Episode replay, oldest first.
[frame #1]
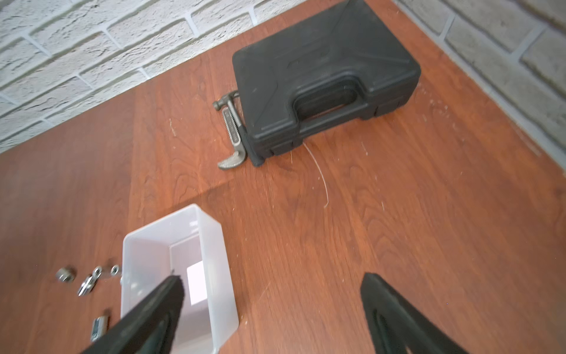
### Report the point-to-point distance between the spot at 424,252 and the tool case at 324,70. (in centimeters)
24.9 cm.

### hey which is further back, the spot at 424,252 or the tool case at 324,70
The tool case at 324,70.

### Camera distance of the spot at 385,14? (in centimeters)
39.5 cm.

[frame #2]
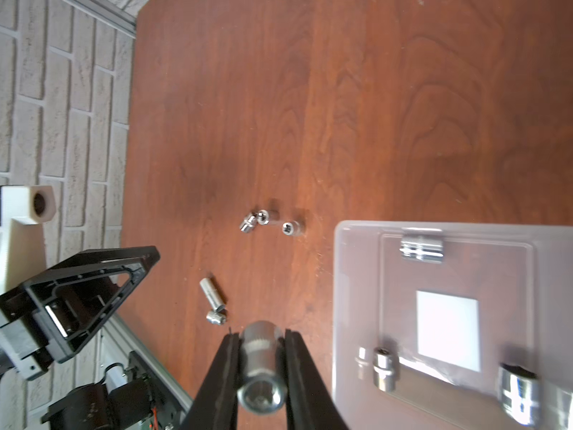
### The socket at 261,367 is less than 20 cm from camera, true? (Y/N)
Y.

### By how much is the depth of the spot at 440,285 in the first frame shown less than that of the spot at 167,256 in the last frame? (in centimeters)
20.7 cm.

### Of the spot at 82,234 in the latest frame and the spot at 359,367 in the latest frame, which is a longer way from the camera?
The spot at 82,234 in the latest frame.

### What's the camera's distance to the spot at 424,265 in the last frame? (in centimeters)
19.8 cm.

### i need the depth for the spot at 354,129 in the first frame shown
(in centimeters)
30.8 cm.

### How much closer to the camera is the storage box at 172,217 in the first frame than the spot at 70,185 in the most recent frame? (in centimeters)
30.2 cm.

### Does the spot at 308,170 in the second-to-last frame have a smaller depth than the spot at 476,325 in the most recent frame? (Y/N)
N.

